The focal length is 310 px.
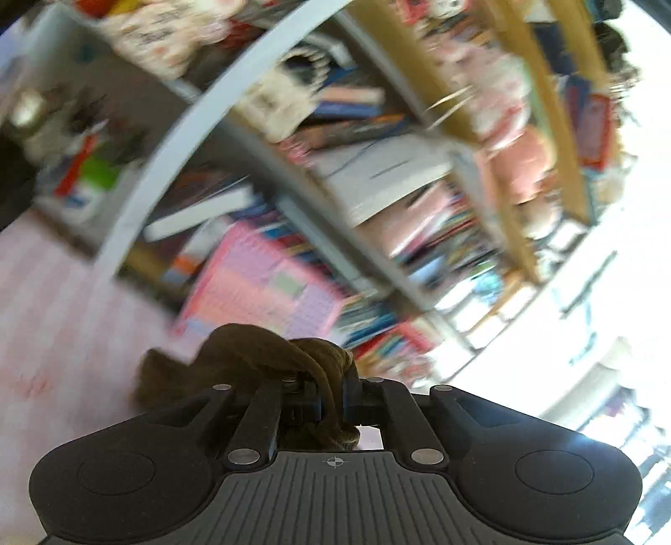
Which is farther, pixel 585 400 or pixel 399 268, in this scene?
pixel 585 400

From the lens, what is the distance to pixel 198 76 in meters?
0.366

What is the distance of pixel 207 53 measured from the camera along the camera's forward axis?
1.169 feet

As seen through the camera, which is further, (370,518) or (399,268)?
(399,268)

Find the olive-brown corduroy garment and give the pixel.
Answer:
(247, 352)

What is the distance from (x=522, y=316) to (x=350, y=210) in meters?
0.707

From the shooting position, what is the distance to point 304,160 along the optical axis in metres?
0.469

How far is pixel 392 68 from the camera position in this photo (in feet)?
1.566

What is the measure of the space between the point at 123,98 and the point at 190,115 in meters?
0.346

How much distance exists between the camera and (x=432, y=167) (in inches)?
19.84

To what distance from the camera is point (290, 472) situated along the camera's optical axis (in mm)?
55

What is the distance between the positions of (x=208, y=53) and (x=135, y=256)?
14.08 inches

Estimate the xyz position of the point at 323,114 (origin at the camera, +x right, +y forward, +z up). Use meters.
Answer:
(-0.023, 0.471, 0.295)

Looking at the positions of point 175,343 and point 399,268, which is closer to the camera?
point 175,343

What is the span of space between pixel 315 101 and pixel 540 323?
1.636 metres

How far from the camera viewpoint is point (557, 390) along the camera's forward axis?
1.780 m

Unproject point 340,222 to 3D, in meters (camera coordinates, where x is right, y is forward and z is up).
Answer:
(0.007, 0.563, 0.121)

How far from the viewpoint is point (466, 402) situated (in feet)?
0.271
